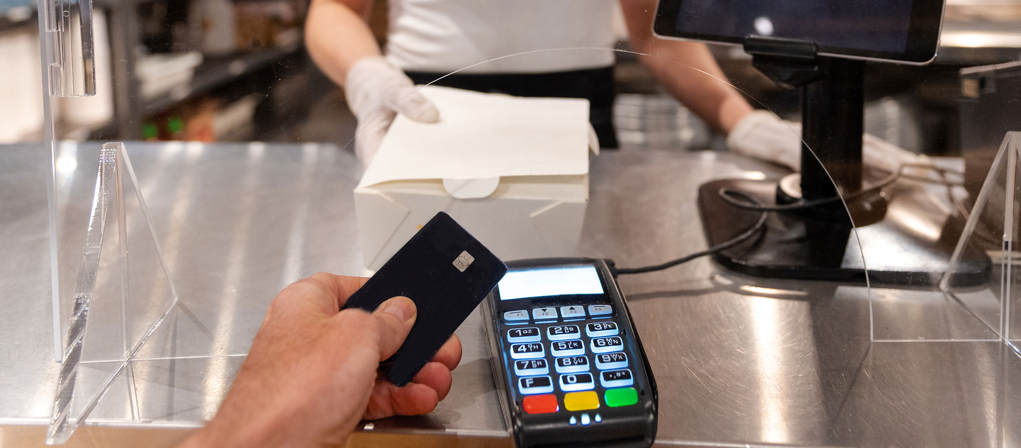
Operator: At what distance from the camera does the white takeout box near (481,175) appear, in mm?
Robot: 499mm
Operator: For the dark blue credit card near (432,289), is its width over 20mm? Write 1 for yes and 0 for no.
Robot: 1
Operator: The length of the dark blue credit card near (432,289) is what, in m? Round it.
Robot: 0.09m
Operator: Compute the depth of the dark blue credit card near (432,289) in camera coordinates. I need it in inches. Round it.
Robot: 16in
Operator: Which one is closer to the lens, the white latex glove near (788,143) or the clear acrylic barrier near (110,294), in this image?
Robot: the clear acrylic barrier
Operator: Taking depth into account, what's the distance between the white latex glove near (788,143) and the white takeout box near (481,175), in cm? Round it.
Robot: 33cm
